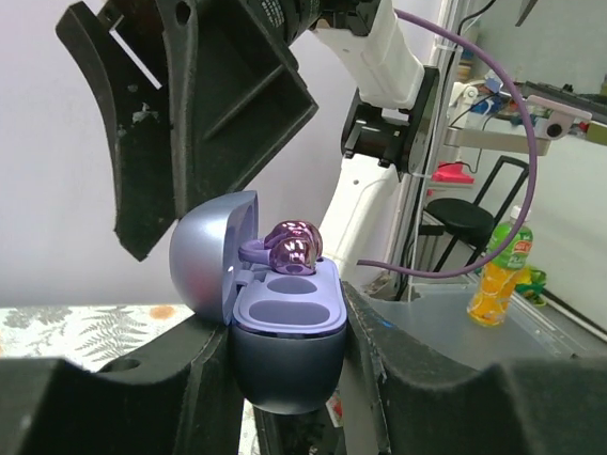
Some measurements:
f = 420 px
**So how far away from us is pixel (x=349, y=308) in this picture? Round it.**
11 cm

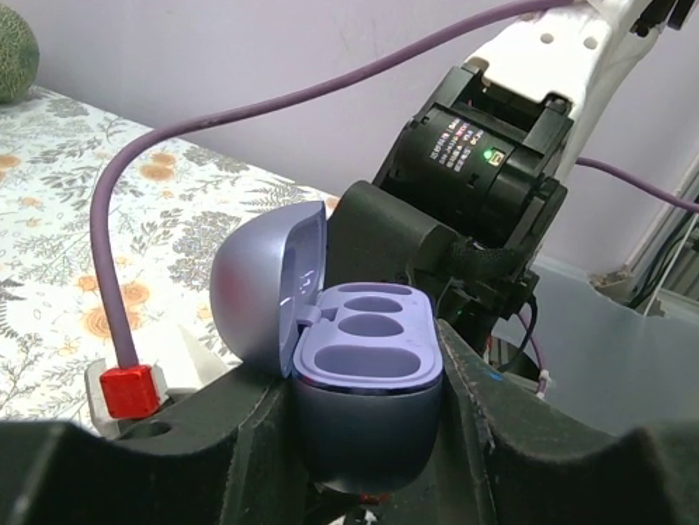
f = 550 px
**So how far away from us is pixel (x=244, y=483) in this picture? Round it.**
7 cm

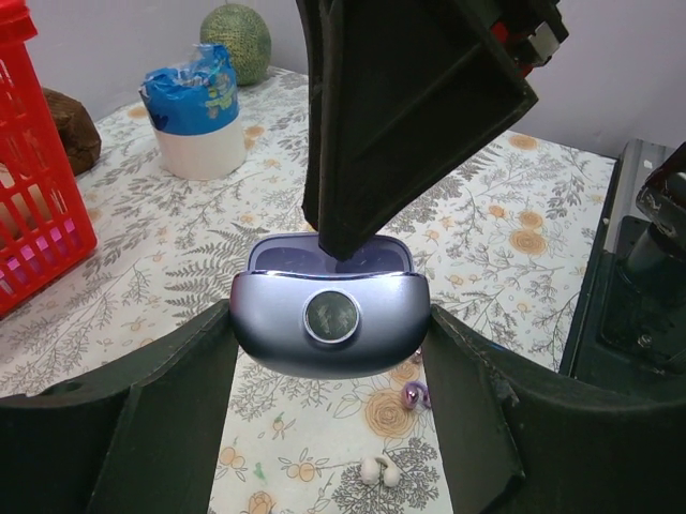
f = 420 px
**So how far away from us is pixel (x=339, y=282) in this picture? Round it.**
12 cm

